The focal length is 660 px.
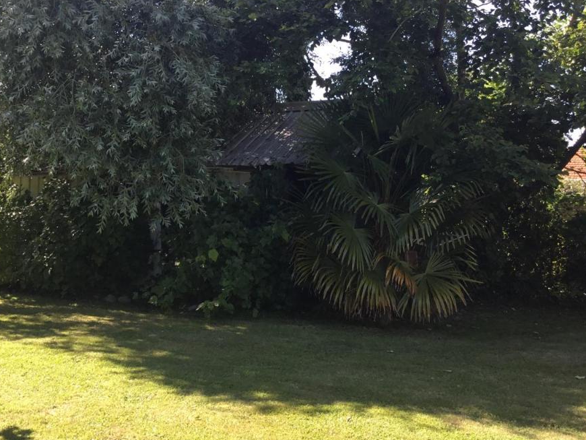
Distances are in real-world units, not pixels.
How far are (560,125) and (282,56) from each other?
4.55 meters

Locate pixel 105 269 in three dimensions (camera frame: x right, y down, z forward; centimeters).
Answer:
(-330, 86, 1160)

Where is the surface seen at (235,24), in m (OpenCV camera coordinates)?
(-0.97, -3.29, 11.05)

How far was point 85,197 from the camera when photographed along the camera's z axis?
30.3 feet

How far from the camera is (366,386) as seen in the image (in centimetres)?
654

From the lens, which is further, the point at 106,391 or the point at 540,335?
the point at 540,335

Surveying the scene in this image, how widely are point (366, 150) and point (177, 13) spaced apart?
3251 mm

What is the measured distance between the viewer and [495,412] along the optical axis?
583 centimetres

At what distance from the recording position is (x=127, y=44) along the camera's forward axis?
29.0 feet

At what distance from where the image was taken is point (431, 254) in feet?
31.1

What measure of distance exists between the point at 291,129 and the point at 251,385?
6477 mm

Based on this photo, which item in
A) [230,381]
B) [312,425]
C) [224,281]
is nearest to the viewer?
[312,425]

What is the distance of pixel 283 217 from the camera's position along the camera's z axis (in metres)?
10.4

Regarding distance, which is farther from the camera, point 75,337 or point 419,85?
point 419,85

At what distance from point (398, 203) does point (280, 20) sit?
382cm

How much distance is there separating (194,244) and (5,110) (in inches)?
133

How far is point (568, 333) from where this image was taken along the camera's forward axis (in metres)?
9.97

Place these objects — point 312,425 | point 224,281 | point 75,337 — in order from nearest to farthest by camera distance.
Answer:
point 312,425 < point 75,337 < point 224,281

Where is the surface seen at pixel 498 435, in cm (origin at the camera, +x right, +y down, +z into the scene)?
(158, 166, 519)

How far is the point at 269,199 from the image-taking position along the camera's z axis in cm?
1064

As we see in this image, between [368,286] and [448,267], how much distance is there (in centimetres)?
123

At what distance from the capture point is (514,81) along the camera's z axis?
32.3 feet

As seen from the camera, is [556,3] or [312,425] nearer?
[312,425]
